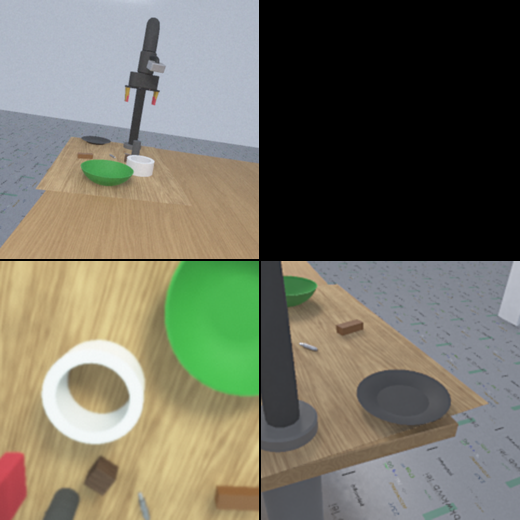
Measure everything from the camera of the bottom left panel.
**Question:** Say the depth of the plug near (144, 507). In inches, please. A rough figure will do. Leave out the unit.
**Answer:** 17

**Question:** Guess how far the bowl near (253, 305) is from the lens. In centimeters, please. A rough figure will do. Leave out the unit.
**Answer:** 34

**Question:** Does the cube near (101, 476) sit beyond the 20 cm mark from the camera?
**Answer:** Yes.

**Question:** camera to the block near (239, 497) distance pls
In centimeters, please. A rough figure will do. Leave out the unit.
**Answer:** 40

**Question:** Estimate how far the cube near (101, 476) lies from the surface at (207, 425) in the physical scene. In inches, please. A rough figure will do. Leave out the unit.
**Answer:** 5

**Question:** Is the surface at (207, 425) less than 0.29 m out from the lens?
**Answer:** No.

